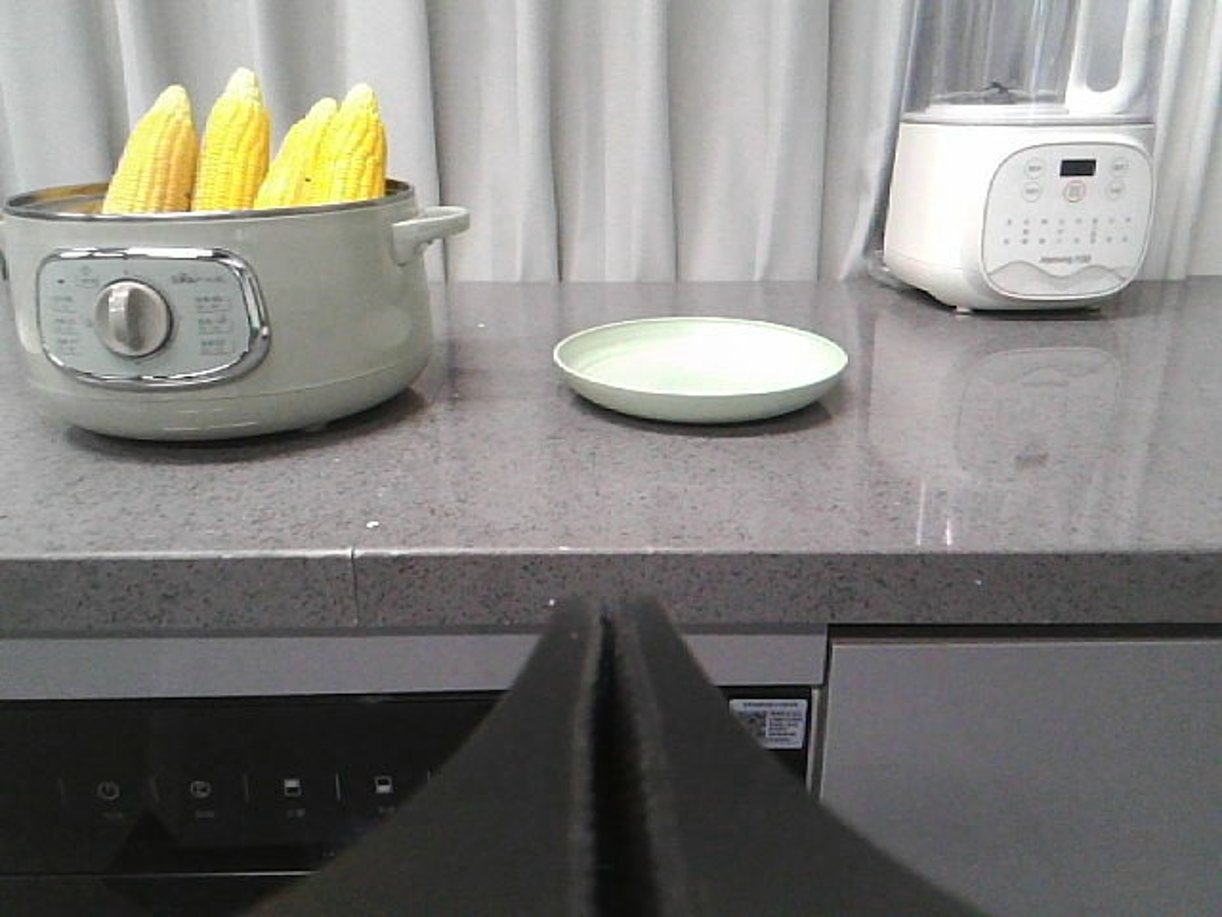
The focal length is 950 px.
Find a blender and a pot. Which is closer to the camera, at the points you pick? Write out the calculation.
Blender: pixel (1020, 209), depth ≈ 81.0 cm
Pot: pixel (235, 323), depth ≈ 50.9 cm
Depths: 50.9 < 81.0
Closer to the camera: pot
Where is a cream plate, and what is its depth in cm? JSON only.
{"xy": [684, 371], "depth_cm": 68.4}
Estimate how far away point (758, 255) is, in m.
1.04
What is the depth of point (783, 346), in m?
0.69
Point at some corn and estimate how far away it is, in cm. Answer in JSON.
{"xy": [155, 172], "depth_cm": 63.2}
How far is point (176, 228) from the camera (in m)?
0.50
